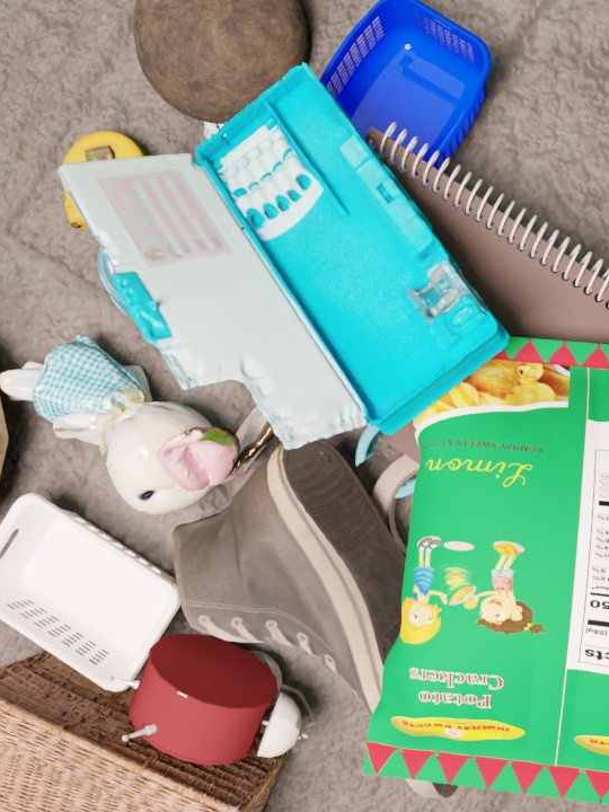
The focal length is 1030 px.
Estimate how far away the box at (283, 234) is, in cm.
59.8
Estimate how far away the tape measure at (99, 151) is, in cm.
71.9
